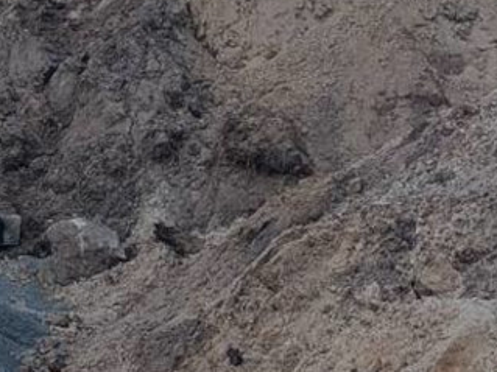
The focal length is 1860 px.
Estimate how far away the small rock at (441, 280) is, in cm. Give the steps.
Endpoints: (414, 278), (462, 278)
Real size ~ 13.6 cm
Size in pixels = 462 - 414 = 48 px
Distance = focal length * real size / size in pixels = 1860 * 13.6 / 48 = 527.0 cm
